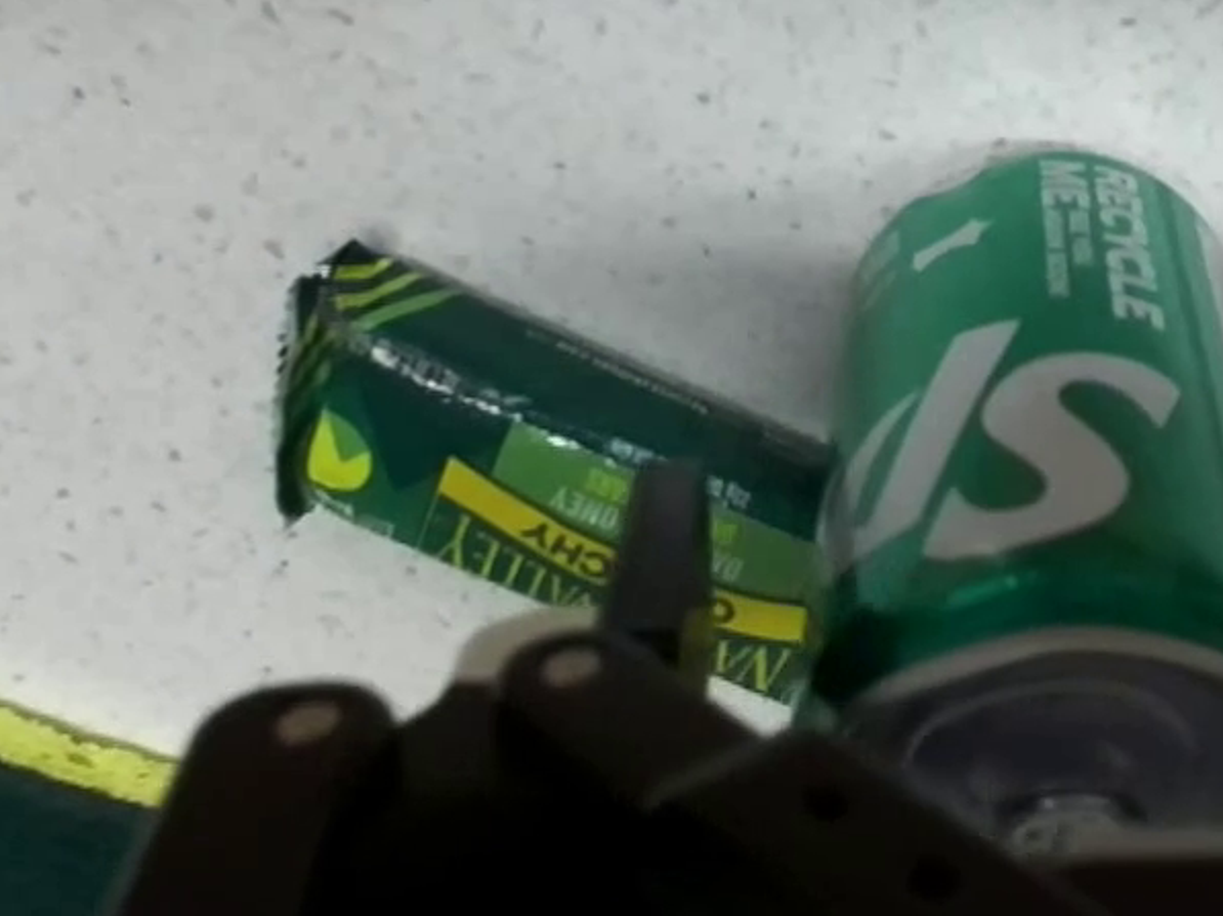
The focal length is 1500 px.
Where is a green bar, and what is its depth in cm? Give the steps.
Pixel: (529, 464)
Edges: (508, 589), (598, 347)
Span in pixels = sqrt((598 - 508)**2 + (589 - 347)**2) = 258 px
True span ~ 4.3 cm
Depth = focal length * true span / span in pixels = 1500 * 4.3 / 258 = 25.0 cm
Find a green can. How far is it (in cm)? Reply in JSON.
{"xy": [1072, 443], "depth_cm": 16.2}
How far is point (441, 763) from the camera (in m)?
0.113
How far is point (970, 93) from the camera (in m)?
0.218
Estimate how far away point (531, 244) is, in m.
0.239
